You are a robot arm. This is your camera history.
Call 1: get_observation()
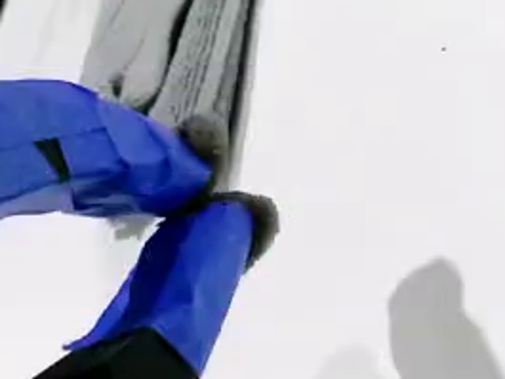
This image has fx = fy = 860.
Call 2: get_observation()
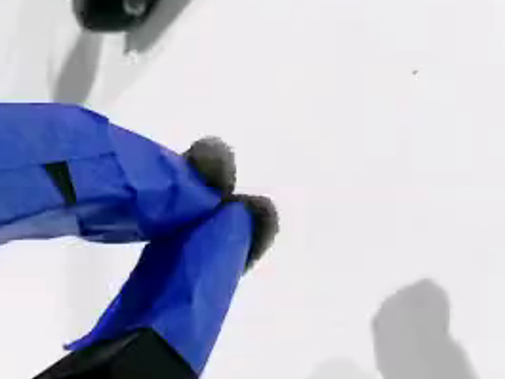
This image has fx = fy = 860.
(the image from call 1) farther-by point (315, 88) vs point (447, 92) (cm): 4.5
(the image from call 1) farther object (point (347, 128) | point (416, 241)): point (347, 128)
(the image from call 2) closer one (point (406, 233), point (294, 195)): point (406, 233)
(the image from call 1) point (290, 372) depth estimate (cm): 19.0
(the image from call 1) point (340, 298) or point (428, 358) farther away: point (340, 298)
